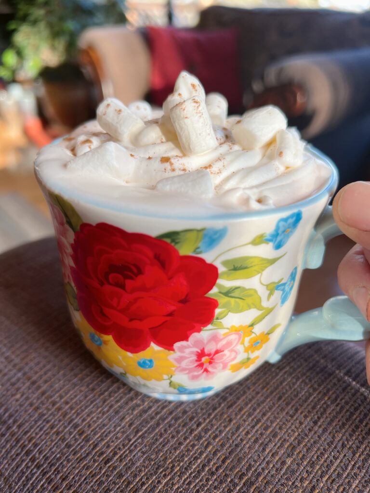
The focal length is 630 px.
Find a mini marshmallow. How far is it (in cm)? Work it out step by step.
Pixel: (104, 162)
Opposite edges: (67, 163), (134, 162)
Apparent size = sqrt((134 - 67)^2 + (163 - 162)^2) = 67 px
True size: about 2.4 cm
Depth = focal length * true size / apparent size = 630 * 2.4 / 67 = 22.6 cm
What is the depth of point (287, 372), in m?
0.28
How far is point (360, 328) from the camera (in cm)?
24.8
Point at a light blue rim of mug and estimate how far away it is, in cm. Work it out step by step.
Pixel: (225, 216)
Opposite edges: (47, 186), (333, 191)
Apparent size = sqrt((333 - 47)^2 + (191 - 186)^2) = 286 px
True size: about 9.6 cm
Depth = focal length * true size / apparent size = 630 * 9.6 / 286 = 21.1 cm
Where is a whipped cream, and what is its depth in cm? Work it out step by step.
Pixel: (183, 157)
Opposite edges: (39, 155), (329, 168)
Apparent size = sqrt((329 - 39)^2 + (168 - 155)^2) = 290 px
True size: about 10.7 cm
Depth = focal length * true size / apparent size = 630 * 10.7 / 290 = 23.2 cm
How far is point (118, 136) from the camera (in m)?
0.24
